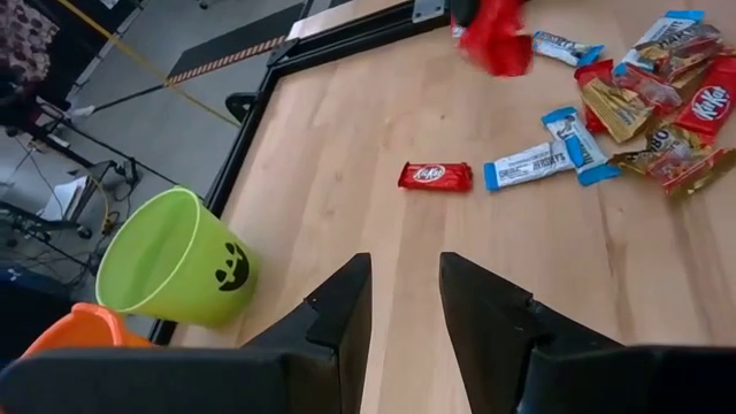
How far away from the viewer does the spot at pixel <581, 83> sit?
Answer: 39 cm
For the spot at pixel <39, 115> and the spot at pixel <68, 239>, how much farther from the camera is the first?
Answer: 43 cm
Is the camera more than 100 cm away from the spot at pixel <160, 121>?
Answer: yes
